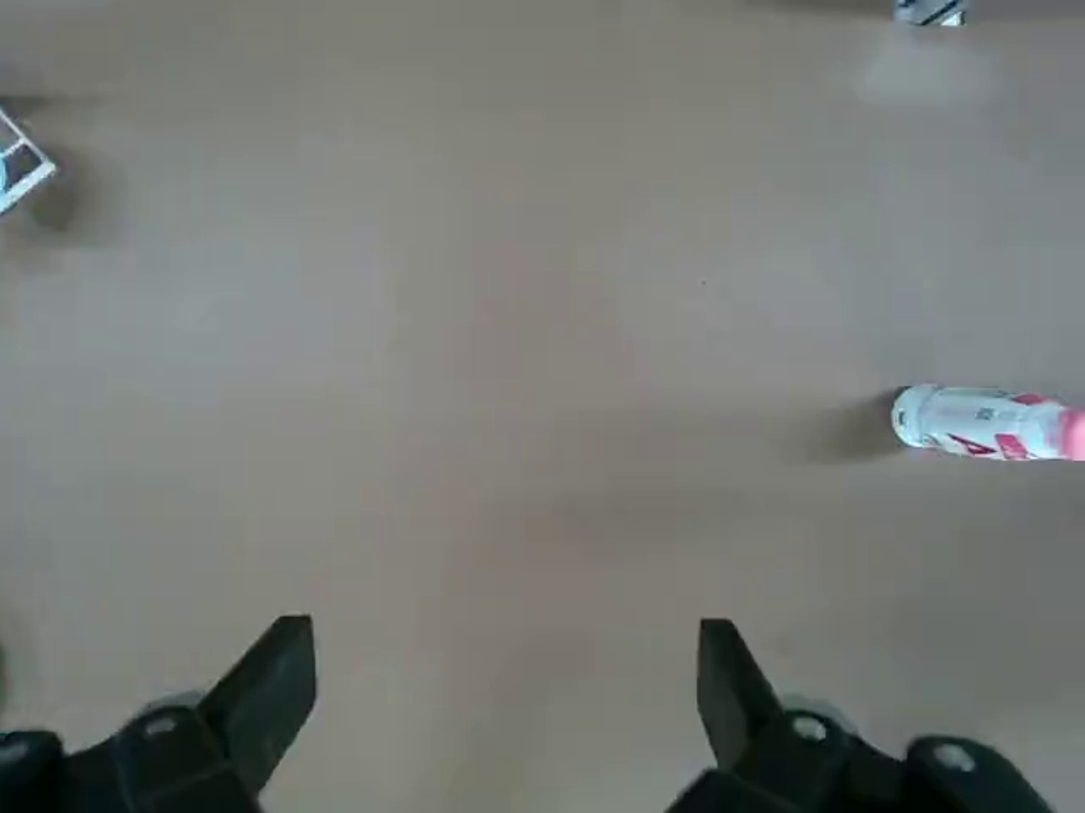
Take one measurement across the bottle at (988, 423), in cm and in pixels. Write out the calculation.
Actual size ≈ 6.4 cm
Edges: (986, 457), (991, 388)
Size in the image = √((991 − 986)² + (457 − 388)²) = 69 px
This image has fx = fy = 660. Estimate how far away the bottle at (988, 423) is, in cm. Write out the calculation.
Depth = focal length × actual size / size in the image = 660 × 6.4 / 69 = 61.2 cm
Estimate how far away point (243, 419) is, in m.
0.611
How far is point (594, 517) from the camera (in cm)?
66.5
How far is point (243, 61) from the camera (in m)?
0.585
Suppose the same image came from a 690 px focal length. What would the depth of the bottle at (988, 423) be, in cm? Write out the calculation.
Depth = focal length × actual size / size in the image = 690 × 6.4 / 69 = 64.0 cm
